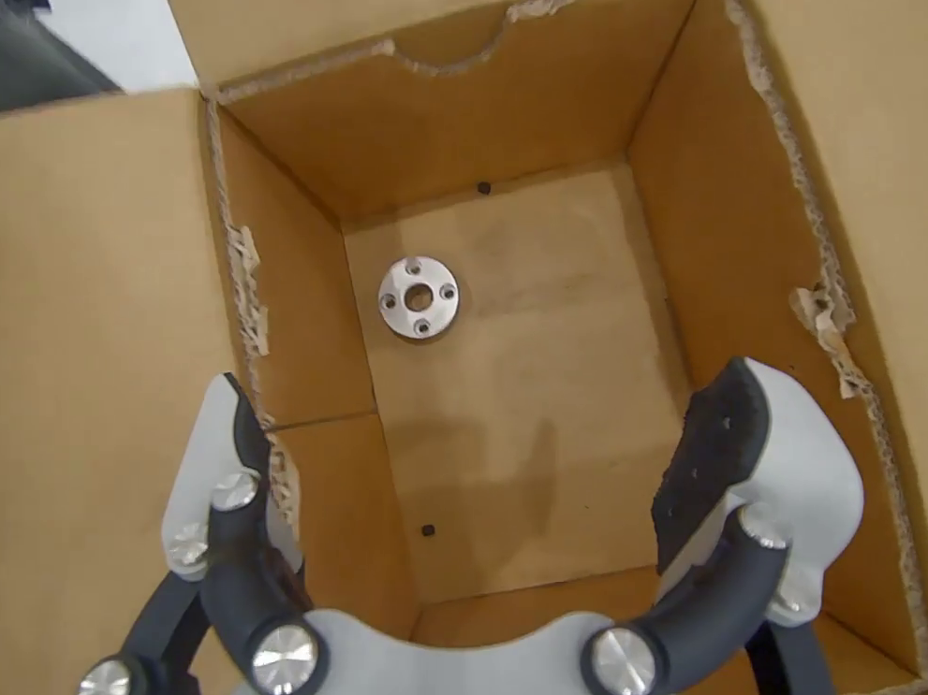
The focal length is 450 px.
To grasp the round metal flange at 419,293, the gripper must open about 0.06 meters.
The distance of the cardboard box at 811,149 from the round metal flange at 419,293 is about 0.24 meters.
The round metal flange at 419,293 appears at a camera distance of 0.33 meters.
